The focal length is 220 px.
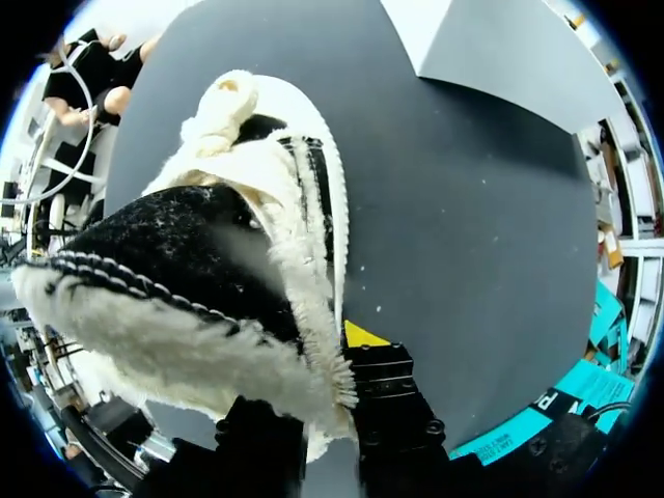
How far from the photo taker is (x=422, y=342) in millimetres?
143

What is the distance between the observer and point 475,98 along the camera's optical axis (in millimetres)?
144

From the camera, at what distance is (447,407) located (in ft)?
0.461

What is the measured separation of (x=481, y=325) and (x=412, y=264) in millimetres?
86

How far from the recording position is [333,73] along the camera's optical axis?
146mm

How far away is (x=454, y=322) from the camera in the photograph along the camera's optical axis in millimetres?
142

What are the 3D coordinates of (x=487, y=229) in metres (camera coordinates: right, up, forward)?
(0.123, 0.013, 0.143)

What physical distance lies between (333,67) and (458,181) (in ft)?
0.468

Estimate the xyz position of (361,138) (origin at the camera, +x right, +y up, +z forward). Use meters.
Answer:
(0.022, 0.078, 0.145)

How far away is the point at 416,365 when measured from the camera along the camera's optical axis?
0.467 feet

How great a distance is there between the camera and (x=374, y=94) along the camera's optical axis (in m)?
0.145

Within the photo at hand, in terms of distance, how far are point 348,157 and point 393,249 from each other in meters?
0.071

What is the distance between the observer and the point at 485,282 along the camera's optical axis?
14.2cm

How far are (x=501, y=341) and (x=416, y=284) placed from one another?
112 millimetres
